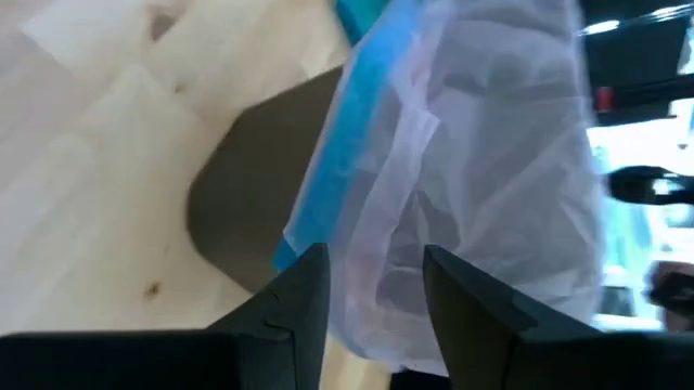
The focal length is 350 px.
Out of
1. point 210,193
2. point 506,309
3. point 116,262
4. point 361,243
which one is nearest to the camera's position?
point 506,309

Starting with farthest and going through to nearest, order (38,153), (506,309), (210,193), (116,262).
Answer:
(210,193), (116,262), (38,153), (506,309)

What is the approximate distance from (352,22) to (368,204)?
0.379m

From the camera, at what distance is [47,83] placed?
0.599 feet

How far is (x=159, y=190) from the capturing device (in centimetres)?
23.3

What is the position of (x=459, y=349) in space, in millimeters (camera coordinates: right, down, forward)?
(24, 34, 78)

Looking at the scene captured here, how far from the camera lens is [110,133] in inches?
8.19

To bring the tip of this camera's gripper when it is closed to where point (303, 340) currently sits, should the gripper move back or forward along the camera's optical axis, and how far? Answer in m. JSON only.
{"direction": "back", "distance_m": 0.046}

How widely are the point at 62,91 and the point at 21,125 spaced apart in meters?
0.027

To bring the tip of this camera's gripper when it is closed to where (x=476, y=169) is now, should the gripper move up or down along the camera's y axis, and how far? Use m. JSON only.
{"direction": "up", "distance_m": 0.031}

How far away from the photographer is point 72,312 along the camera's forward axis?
188 millimetres

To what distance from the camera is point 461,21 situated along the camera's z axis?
0.473 ft

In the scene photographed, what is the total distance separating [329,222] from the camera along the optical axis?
0.130 m

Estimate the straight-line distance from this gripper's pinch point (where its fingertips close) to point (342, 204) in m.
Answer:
0.030

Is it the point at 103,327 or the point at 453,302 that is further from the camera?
the point at 103,327

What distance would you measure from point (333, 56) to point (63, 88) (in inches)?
11.65

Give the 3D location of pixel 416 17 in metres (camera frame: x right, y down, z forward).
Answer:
(0.026, -0.071, 0.137)

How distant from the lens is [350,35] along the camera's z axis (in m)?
0.451

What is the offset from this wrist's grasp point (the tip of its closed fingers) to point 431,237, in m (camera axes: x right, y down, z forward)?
(0.023, -0.003, 0.033)

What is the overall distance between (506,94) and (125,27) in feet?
0.745

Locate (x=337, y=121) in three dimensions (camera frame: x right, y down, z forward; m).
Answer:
(-0.004, -0.028, 0.130)

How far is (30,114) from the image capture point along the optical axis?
0.579 ft

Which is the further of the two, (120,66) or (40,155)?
(120,66)

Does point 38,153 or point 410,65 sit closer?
point 410,65

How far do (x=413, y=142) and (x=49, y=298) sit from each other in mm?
200

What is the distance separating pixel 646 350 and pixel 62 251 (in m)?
0.238

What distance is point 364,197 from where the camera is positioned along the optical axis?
131mm
